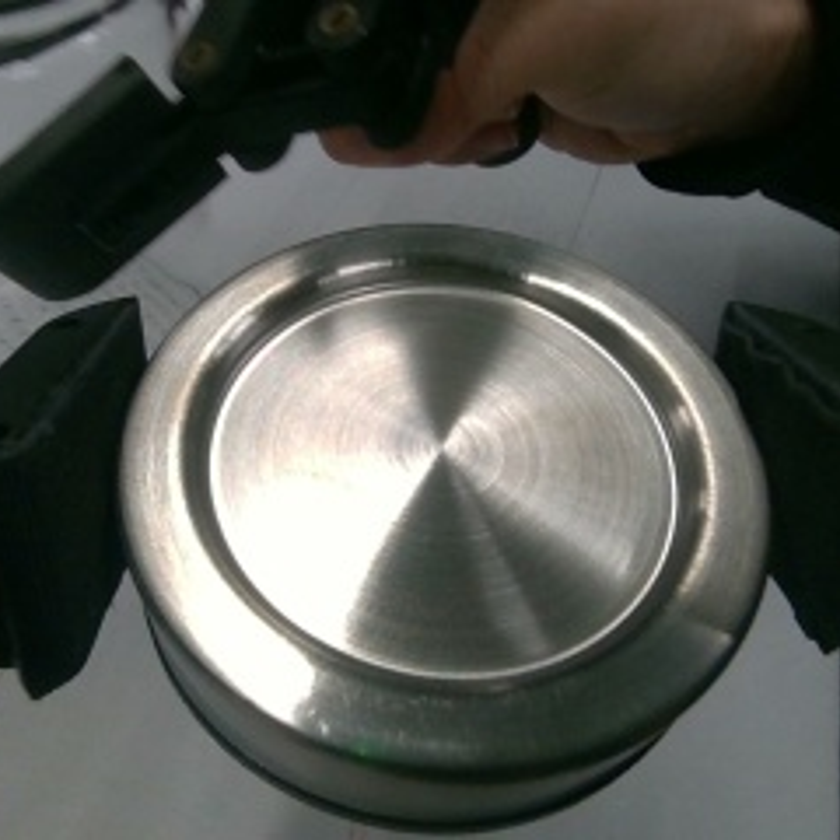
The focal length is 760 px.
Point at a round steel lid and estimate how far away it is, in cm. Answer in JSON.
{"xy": [446, 481], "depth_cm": 8.1}
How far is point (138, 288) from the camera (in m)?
0.26
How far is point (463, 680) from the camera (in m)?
0.07
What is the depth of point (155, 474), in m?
0.08
